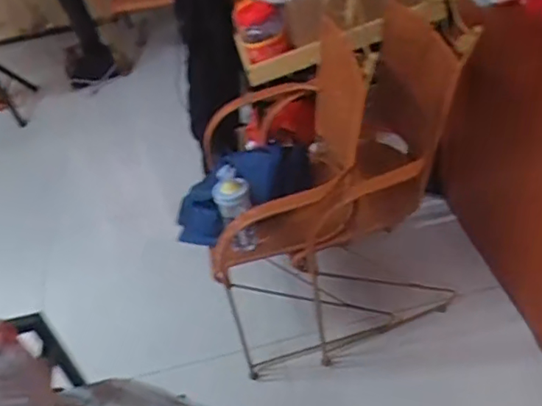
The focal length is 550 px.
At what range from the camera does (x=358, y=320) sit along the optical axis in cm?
157.8

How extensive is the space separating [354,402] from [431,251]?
0.520 m

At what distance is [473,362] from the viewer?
152.8 centimetres

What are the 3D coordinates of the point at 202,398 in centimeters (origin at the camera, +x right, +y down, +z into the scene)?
(-19.0, 54.7, 152.6)

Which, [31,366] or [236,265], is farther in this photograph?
[236,265]

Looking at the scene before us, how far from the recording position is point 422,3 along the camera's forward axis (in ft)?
4.214

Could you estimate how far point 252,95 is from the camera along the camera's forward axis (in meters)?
1.641

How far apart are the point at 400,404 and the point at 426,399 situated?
2.75 inches

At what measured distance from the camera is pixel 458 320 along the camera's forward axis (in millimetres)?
1592

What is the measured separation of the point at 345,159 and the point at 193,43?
0.645 m

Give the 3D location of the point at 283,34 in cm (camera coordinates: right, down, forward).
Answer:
(3.7, -48.3, 160.6)

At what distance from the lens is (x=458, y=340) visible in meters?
1.552

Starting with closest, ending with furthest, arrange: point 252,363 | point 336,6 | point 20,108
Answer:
1. point 336,6
2. point 252,363
3. point 20,108

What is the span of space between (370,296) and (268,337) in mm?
317

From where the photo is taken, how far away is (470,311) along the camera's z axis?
1.618 m

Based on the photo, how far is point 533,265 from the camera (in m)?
1.528

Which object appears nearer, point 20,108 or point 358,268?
point 358,268

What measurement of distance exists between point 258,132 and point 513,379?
107.0cm

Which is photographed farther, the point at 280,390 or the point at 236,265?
the point at 280,390

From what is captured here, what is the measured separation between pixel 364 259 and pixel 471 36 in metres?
0.628

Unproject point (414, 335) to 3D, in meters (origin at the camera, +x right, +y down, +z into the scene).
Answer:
(0.411, 0.379, 1.558)

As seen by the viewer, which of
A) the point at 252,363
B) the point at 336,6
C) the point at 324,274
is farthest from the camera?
the point at 252,363

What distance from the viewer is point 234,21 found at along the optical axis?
165.2cm
